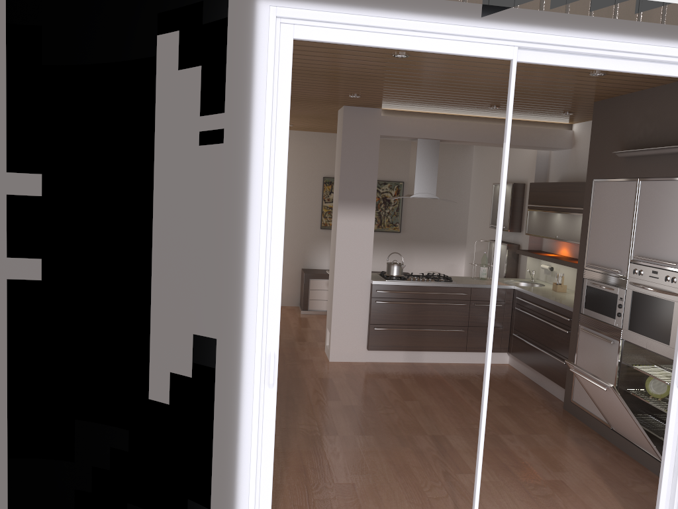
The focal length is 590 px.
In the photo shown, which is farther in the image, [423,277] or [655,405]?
[423,277]

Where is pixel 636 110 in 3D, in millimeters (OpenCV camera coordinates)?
(2248, -1088, 4435)

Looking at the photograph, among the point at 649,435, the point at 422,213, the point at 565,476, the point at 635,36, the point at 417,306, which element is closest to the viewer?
the point at 635,36

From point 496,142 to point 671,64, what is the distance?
11.3 feet

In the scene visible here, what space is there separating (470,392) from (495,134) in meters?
2.73

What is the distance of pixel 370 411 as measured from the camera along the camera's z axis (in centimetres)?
494

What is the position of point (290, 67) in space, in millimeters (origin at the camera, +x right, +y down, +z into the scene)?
(-215, -827, 2595)

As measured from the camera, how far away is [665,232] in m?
4.09

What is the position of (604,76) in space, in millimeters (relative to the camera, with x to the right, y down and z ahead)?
(1808, -1209, 3993)

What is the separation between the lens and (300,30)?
2.58 meters

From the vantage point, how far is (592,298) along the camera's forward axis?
4909 millimetres

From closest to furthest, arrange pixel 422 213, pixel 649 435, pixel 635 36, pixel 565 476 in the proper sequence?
1. pixel 635 36
2. pixel 565 476
3. pixel 649 435
4. pixel 422 213

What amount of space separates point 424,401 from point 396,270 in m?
1.57

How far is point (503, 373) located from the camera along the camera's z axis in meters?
6.25

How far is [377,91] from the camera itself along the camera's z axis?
5.10 metres

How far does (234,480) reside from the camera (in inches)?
108

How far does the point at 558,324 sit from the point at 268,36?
410cm

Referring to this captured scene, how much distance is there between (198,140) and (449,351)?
456cm

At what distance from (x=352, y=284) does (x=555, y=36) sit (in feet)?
12.7

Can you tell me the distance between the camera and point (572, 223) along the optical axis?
228 inches

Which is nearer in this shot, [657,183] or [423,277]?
[657,183]

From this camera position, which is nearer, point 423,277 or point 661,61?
point 661,61

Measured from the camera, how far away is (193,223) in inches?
102
